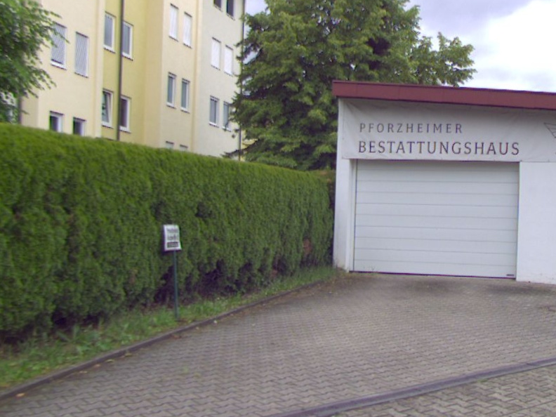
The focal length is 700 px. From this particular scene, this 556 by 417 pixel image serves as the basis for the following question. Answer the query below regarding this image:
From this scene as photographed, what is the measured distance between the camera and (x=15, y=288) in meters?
6.14

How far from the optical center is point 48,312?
7106 millimetres

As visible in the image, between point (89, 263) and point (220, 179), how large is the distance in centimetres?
322

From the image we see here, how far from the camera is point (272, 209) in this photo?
1162 cm

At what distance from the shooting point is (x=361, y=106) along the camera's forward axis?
1558cm

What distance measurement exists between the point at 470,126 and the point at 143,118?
17.3 meters

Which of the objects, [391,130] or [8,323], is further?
[391,130]

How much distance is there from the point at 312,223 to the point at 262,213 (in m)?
2.79

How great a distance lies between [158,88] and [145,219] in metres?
21.7

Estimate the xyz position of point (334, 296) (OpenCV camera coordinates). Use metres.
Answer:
(0.93, 1.38, 11.29)

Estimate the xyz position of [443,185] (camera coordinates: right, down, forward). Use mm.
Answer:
(3685, -485, 15205)

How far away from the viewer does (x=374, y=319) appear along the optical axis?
9.25 metres

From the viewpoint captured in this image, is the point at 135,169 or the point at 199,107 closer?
the point at 135,169

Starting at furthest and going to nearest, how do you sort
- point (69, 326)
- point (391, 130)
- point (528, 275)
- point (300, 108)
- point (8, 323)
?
point (300, 108) > point (391, 130) > point (528, 275) > point (69, 326) > point (8, 323)

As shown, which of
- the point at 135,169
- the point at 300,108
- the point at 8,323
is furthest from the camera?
the point at 300,108

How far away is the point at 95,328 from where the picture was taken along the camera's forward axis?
7240 mm

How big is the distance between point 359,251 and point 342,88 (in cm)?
354

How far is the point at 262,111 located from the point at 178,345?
1853 centimetres

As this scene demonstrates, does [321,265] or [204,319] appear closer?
[204,319]

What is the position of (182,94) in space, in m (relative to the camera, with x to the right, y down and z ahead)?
(-4.12, -4.82, 31.51)

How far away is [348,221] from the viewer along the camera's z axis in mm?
15607

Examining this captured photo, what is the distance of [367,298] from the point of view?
1116 centimetres

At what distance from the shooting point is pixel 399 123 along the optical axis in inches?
602
